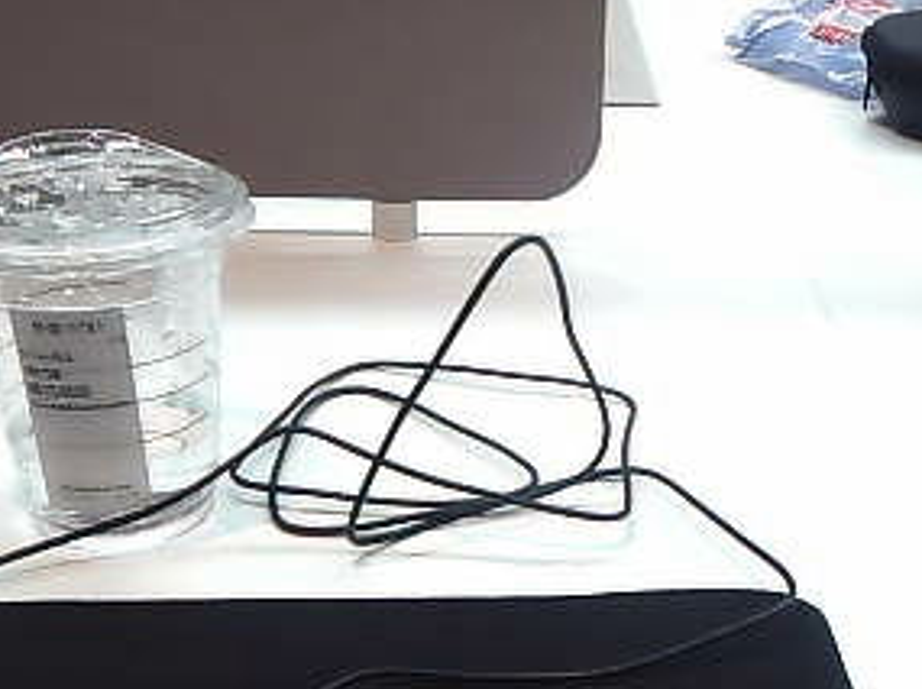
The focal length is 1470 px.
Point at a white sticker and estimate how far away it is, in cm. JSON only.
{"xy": [72, 350], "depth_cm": 42.7}
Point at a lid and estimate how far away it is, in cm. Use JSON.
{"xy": [56, 198], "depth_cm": 43.8}
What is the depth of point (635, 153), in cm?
88.6
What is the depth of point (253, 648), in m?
0.410
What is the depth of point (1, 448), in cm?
52.4
